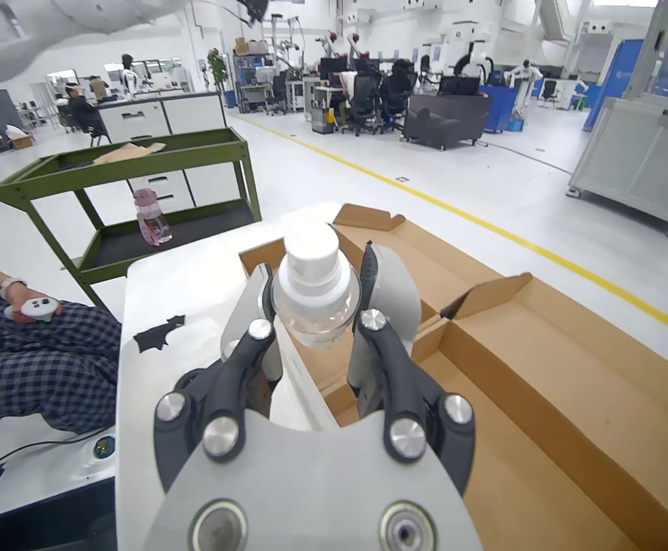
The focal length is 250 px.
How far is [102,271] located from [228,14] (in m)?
7.224

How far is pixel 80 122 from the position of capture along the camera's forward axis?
3667 mm

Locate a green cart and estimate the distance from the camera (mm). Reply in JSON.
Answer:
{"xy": [139, 168], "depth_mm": 697}

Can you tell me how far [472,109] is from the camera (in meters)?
2.908

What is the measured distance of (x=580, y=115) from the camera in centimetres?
424.6

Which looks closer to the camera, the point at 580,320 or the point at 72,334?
the point at 580,320

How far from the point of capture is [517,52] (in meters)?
3.335

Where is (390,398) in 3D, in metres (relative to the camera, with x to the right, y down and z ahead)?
(0.017, 0.036, 0.066)

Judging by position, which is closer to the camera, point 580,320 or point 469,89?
point 580,320

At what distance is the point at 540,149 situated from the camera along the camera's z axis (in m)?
3.017

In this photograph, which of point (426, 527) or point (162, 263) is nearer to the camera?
point (426, 527)

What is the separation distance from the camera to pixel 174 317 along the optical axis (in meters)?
0.326

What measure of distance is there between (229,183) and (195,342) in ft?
6.165

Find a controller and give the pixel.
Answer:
(31, 307)

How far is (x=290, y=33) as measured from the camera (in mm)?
5312

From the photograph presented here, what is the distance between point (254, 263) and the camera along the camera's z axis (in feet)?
1.689

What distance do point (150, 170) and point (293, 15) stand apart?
6.979 meters

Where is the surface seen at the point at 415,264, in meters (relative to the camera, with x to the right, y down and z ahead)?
(0.178, -0.001, 0.499)

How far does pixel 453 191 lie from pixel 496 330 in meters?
2.169
